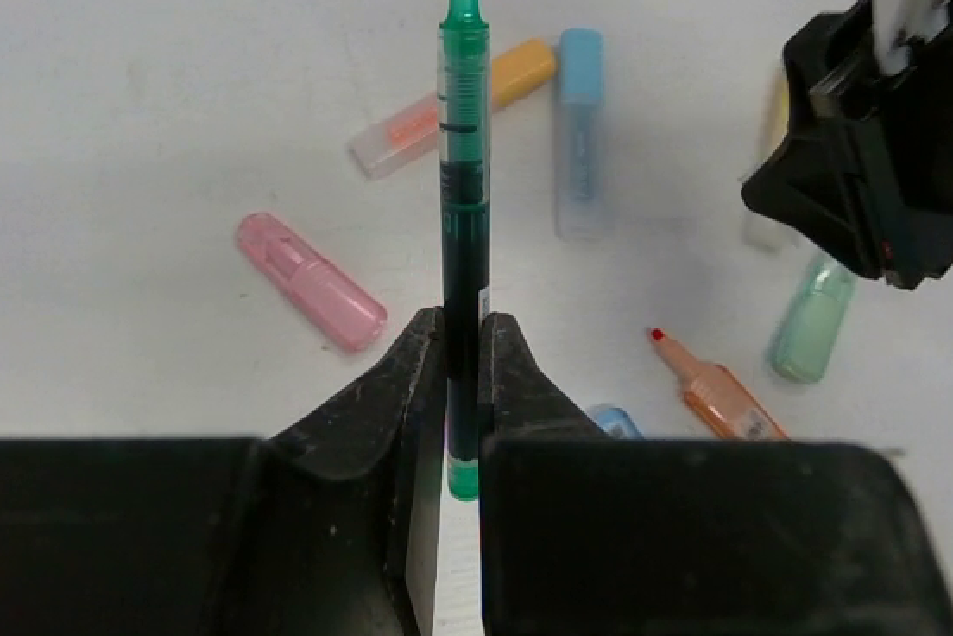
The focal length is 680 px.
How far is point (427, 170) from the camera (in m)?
0.357
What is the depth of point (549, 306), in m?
0.349
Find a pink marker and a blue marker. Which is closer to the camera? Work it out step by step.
Pink marker: pixel (323, 292), depth ≈ 32.1 cm
Blue marker: pixel (580, 140), depth ≈ 35.9 cm
Comparison: 32.1 < 35.9
Closer: pink marker
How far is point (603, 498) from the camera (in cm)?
3.2
